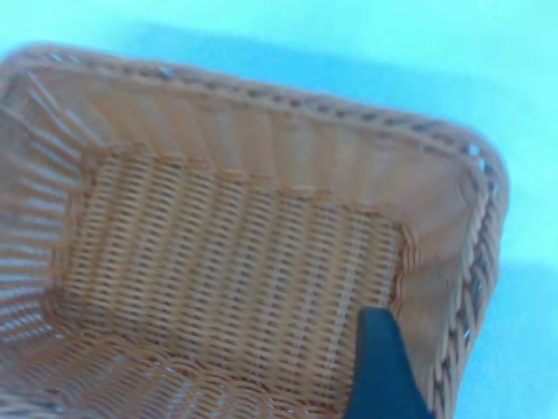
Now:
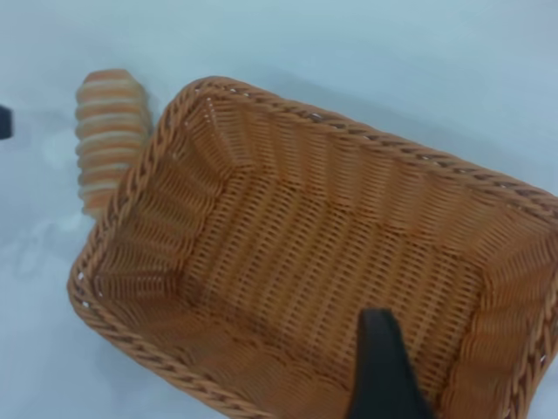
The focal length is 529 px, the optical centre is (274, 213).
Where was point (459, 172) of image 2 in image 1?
[342, 116]
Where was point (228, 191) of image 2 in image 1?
[99, 182]
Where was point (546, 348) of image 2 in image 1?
[469, 320]
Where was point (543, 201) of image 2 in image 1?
[445, 133]
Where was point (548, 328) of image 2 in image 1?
[469, 294]
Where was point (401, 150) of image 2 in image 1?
[272, 99]
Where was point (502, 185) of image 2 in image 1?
[393, 123]
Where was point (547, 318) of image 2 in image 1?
[467, 280]
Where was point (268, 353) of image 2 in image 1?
[172, 368]
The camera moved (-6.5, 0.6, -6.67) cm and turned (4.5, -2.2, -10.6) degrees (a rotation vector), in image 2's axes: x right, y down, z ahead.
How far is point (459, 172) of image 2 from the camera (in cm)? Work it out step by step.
In image 1: (342, 116)
Lens distortion: small
Without the rotation = (342, 116) rotated by (-4.5, 2.2, 10.6) degrees = (375, 174)
Shift in x = 375 - 459 = -84 px
Pixels from centre = 375 - 274 = 101 px
Depth = (focal length * move right - pixels from centre * move ahead) / shift = (529 * (-6.5) - 101 * (-6.67)) / (-84) = (-3438.5 - (-673.67)) / (-84) = -2764.83 / (-84) = 32.9 cm
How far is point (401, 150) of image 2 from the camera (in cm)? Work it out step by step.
In image 1: (272, 99)
Lens distortion: small
Without the rotation = (272, 99) rotated by (-4.5, 2.2, 10.6) degrees = (309, 145)
Shift in x = 309 - 401 = -92 px
Pixels from centre = 309 - 274 = 35 px
Depth = (focal length * move right - pixels from centre * move ahead) / shift = (529 * (-6.5) - 35 * (-6.67)) / (-92) = (-3438.5 - (-233.45)) / (-92) = -3205.05 / (-92) = 34.8 cm
